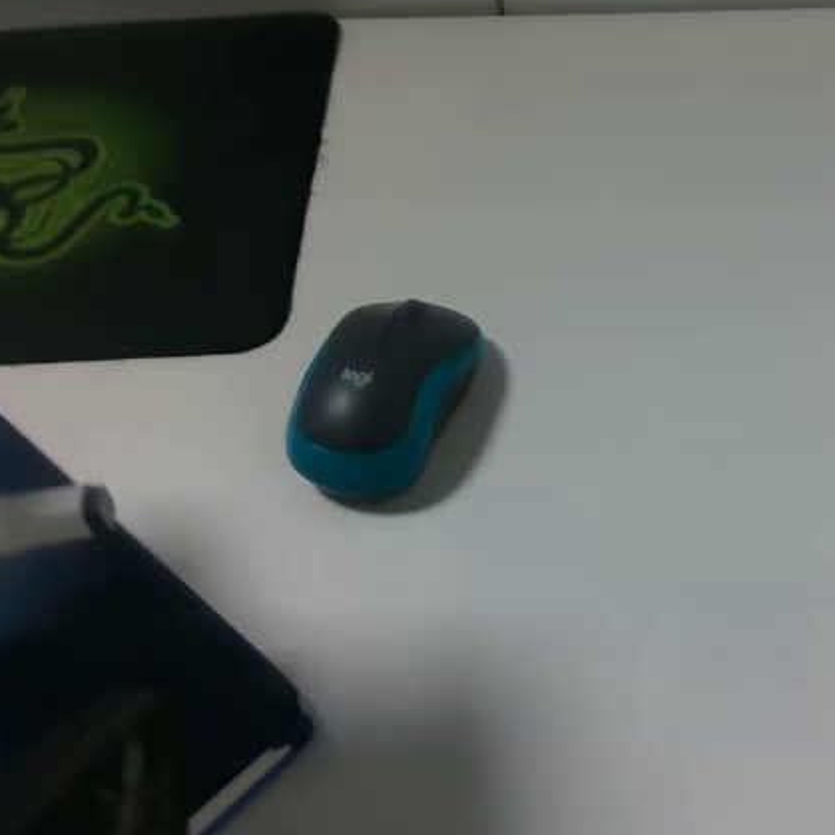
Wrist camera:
1. Suppose you drive the end effector forward by 15 cm. Would you still come up short of the mouse?
Yes.
2. Horizontal alignment with the mouse requires moving which way, left or right? Reply in plain English.
The side of the gripper that the mouse is on is the left.
